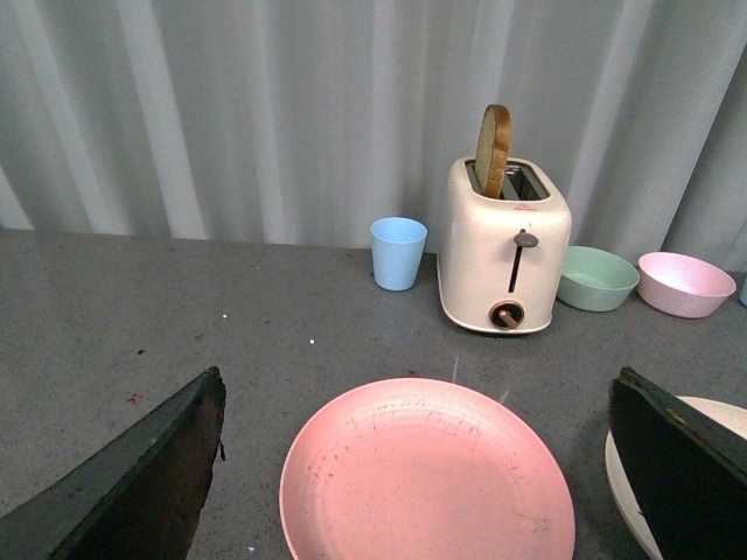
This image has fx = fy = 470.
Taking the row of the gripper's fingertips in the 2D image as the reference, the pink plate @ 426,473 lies below it.
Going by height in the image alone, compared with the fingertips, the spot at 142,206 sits higher.
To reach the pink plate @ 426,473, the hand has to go right.
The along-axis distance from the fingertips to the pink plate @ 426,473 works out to 19 centimeters.
